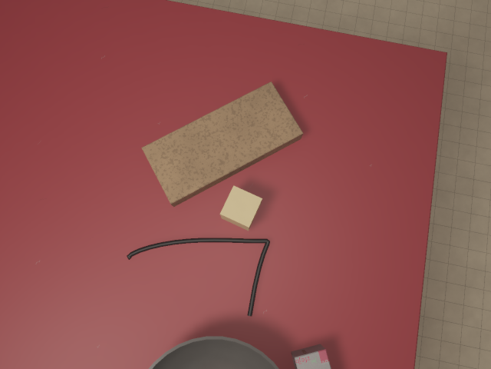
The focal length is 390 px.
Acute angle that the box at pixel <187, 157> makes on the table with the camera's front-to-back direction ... 60°
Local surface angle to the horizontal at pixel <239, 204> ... 0°
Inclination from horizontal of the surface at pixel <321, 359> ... 0°
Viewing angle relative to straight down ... 13°
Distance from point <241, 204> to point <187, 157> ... 0.089 metres
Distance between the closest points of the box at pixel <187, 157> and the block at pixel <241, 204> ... 0.019 metres
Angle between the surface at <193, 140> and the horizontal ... 0°
